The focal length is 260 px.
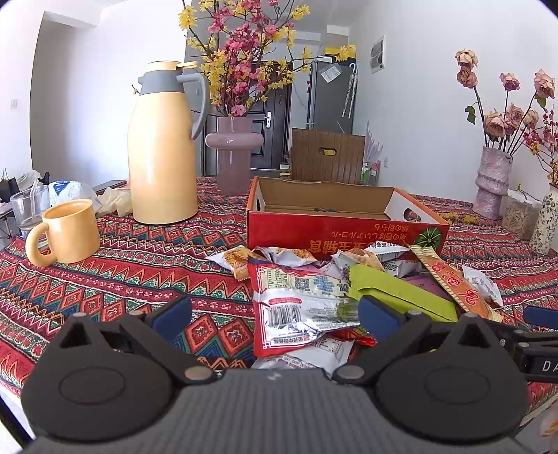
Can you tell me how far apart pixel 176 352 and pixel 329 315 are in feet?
0.550

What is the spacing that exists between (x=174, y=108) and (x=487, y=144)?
93.6 cm

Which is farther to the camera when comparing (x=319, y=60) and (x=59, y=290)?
(x=319, y=60)

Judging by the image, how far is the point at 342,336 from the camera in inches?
8.32

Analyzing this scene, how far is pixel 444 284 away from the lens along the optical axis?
254mm

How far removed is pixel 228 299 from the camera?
286 millimetres

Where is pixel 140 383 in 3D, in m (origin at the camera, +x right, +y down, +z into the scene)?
(-0.033, 0.037, 0.049)

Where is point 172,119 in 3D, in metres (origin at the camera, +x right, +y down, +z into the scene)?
(-0.182, -0.199, 0.402)

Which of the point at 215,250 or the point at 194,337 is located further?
the point at 215,250

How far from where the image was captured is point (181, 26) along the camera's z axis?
31.1 cm

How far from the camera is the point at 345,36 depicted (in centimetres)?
295.8

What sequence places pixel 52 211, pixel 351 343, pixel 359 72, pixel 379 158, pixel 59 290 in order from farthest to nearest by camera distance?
pixel 359 72 > pixel 379 158 > pixel 52 211 > pixel 59 290 > pixel 351 343

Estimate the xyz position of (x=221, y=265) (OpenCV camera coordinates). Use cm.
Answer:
(-7.4, 4.4, 34.7)

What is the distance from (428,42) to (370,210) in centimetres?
145.9

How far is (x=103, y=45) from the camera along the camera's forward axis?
207.1 cm

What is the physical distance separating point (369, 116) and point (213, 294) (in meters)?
2.630

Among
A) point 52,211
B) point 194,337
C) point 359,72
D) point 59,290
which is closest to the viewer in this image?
point 194,337

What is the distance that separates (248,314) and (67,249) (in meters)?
0.292

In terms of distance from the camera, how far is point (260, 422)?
0.043 m

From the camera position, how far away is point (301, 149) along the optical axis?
1.321m

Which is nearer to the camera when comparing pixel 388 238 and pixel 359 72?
pixel 388 238

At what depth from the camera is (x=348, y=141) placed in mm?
1294

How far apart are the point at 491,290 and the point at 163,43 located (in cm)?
327.7
